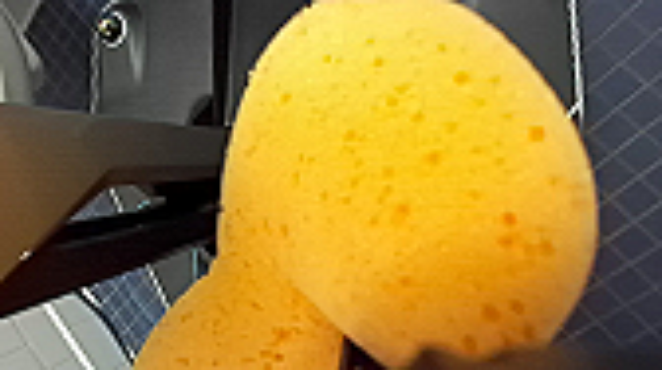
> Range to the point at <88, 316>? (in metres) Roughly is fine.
0.93 metres
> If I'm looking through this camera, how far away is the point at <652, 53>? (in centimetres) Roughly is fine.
54 centimetres
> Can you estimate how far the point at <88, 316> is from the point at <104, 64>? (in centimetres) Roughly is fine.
73 centimetres
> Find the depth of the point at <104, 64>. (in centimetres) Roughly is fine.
54 centimetres
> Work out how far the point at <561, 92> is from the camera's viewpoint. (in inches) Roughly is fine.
13 inches
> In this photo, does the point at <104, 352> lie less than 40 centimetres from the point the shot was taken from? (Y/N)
N
